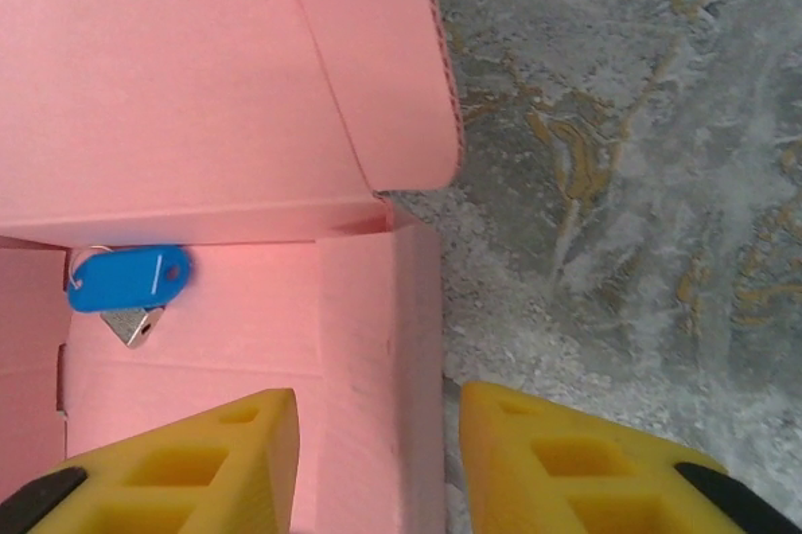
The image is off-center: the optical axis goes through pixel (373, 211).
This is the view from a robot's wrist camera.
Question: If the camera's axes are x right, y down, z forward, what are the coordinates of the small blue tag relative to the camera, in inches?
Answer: (-3.1, 0.9, 7.0)

